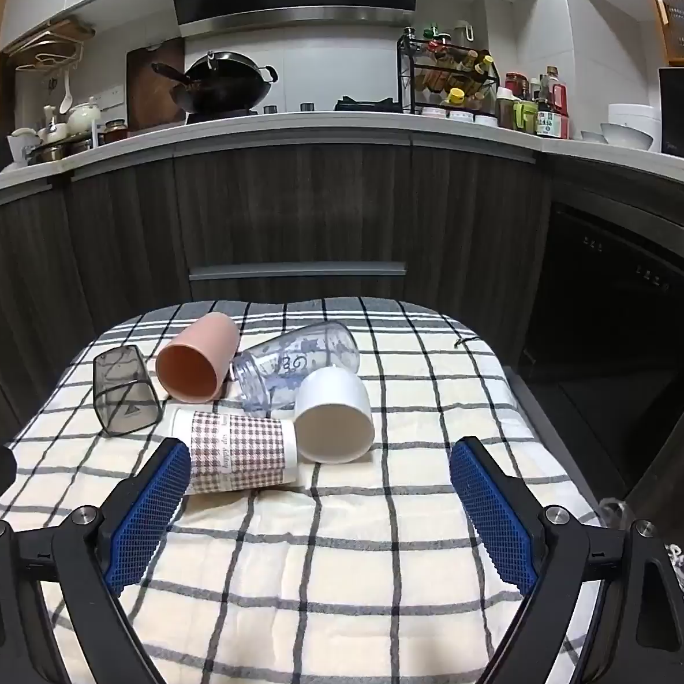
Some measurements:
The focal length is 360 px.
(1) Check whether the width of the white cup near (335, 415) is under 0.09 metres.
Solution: yes
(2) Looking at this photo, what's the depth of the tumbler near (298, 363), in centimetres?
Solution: The range from the camera to the tumbler near (298, 363) is 34.0 centimetres.
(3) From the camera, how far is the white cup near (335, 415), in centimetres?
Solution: Seen from the camera, the white cup near (335, 415) lies at a depth of 27.2 centimetres.
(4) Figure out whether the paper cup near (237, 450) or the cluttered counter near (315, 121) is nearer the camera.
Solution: Weighing the cluttered counter near (315, 121) against the paper cup near (237, 450) for camera distance, the nearer is the paper cup.
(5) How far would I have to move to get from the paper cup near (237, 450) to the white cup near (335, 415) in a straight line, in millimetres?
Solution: Taking depth into account, the paper cup near (237, 450) and the white cup near (335, 415) are 80 millimetres apart.
